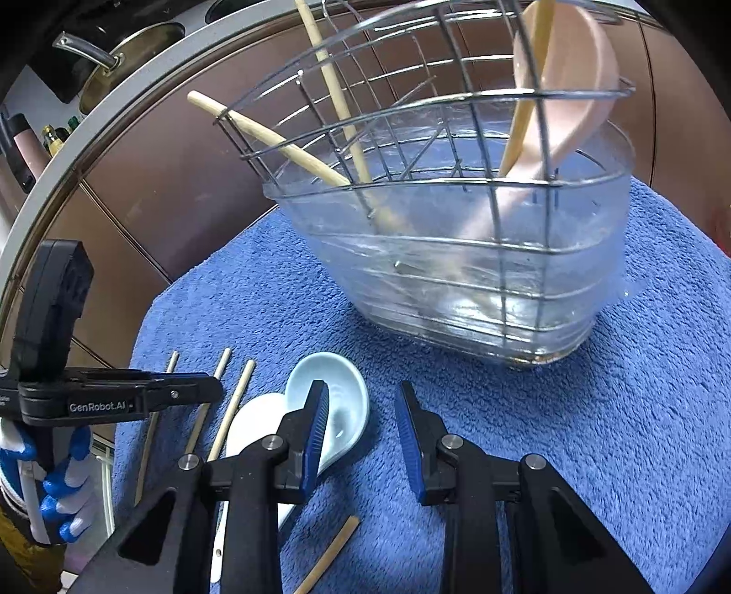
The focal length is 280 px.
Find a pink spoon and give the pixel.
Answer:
(570, 114)

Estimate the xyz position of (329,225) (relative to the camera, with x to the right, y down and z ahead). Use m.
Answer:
(-0.013, -0.038, 0.110)

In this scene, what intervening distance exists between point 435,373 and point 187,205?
18.35 inches

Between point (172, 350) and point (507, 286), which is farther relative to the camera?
point (172, 350)

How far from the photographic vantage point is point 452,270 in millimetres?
95

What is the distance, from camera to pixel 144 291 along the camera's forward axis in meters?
0.408

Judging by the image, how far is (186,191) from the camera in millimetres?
367

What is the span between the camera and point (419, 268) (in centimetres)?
10.4

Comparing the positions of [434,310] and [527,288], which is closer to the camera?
[527,288]

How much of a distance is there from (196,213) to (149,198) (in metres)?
0.095

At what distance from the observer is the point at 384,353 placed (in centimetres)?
15.7

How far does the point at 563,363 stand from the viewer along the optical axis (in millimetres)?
110

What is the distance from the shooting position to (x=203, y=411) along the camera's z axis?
181mm

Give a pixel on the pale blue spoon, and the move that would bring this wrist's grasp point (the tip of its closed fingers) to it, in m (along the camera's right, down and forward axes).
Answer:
[338, 393], offset (-0.013, 0.003, 0.014)

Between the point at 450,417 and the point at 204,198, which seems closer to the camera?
the point at 450,417

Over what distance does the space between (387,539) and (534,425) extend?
0.083 metres

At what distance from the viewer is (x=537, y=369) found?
115 millimetres

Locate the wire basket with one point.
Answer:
(457, 182)

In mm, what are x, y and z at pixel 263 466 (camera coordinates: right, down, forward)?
(-28, 42, 68)

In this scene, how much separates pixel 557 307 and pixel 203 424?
228 millimetres
